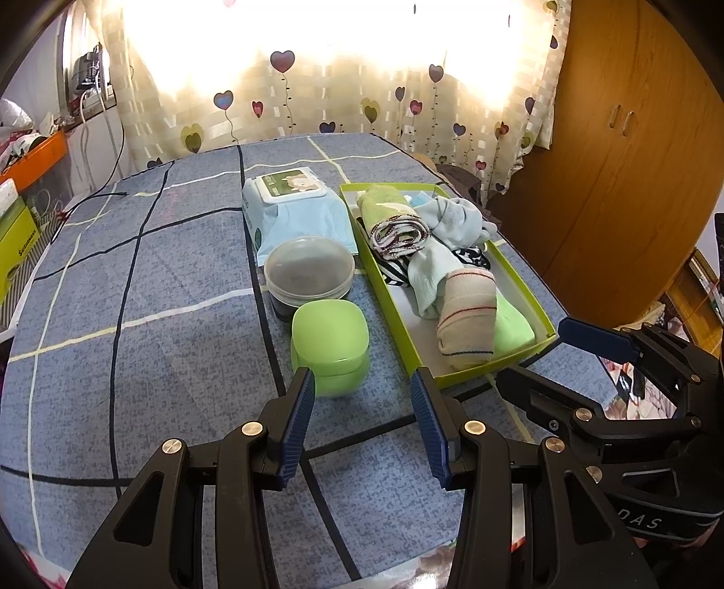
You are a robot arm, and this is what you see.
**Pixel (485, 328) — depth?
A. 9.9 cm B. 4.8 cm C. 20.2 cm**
C

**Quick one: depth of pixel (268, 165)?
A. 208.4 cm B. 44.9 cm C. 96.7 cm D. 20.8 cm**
B

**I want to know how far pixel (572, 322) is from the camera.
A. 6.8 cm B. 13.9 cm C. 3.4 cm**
B

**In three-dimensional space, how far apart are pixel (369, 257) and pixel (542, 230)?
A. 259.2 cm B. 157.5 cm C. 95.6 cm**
C

